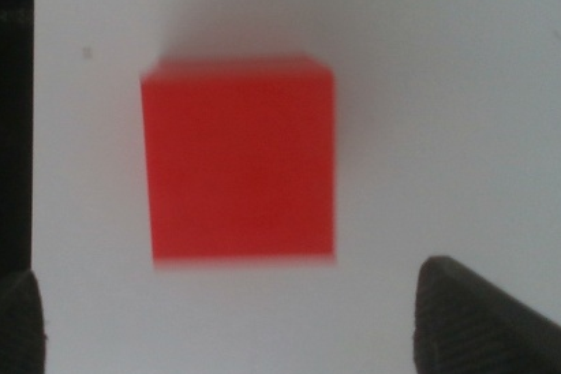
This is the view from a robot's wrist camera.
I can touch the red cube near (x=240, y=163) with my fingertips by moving 0.3 centimeters to the right, 1.3 centimeters up and 4.9 centimeters forward.
